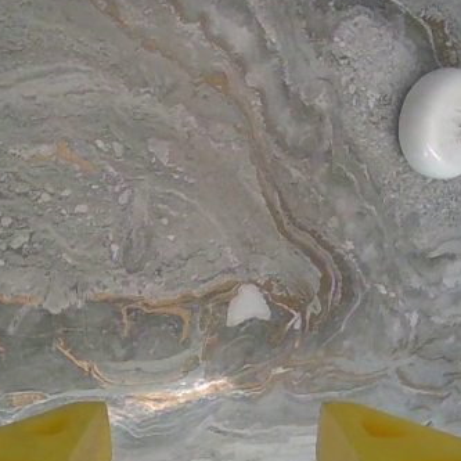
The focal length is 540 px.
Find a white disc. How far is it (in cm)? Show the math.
Position in the image: (446, 108)
Edge pixels: (445, 68), (445, 177)
Size in pixels = 177 - 68 = 109 px
Physical size ~ 4.8 cm
Depth = focal length * physical size / size in pixels = 540 * 4.8 / 109 = 23.8 cm
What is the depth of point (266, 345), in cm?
23.6
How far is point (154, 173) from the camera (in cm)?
19.5
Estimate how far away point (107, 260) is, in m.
0.19
